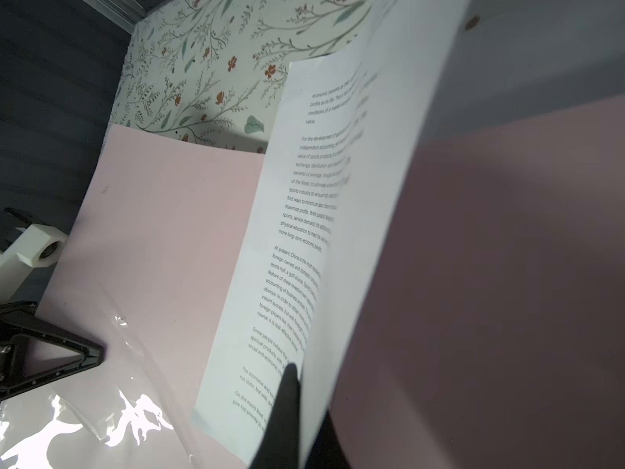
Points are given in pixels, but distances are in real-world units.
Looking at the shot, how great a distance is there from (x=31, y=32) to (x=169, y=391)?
2.153ft

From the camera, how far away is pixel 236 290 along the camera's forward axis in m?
0.203

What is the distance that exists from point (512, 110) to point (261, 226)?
0.171 m

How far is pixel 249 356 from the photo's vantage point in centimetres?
19.3

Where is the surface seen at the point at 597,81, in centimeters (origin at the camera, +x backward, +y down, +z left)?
(-12.8, -6.7, -13.3)

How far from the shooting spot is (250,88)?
27.5 cm

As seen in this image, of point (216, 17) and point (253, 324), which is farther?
point (216, 17)

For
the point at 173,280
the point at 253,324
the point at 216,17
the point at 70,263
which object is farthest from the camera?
the point at 216,17

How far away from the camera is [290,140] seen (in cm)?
22.3

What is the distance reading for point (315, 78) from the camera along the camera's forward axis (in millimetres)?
224

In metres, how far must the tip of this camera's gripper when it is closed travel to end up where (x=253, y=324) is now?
0.105

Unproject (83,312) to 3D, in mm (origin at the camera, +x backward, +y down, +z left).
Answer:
(-238, 68, 215)

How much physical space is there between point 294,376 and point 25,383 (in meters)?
0.272

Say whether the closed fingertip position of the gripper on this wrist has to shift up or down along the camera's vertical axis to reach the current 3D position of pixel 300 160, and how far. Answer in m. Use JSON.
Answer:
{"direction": "up", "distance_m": 0.105}

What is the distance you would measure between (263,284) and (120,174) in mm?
181

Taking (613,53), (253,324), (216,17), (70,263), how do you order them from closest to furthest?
(613,53)
(253,324)
(70,263)
(216,17)

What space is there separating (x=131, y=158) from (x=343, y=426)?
10.91 inches

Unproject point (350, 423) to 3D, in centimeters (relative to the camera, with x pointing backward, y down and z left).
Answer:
(-17.4, 11.4, -2.4)

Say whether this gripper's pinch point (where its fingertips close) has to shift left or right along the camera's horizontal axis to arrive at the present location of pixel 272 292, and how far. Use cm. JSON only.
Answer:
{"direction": "left", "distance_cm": 2.4}

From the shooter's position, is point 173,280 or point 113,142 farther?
point 113,142

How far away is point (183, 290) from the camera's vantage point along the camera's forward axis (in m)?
0.216

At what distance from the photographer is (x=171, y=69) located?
1.284 feet

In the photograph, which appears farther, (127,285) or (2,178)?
(2,178)

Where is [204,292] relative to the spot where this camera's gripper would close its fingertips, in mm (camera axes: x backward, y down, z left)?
(-115, -4, 83)

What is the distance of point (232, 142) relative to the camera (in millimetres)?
278

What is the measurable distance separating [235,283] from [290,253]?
0.167 feet

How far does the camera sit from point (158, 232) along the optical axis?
0.744ft
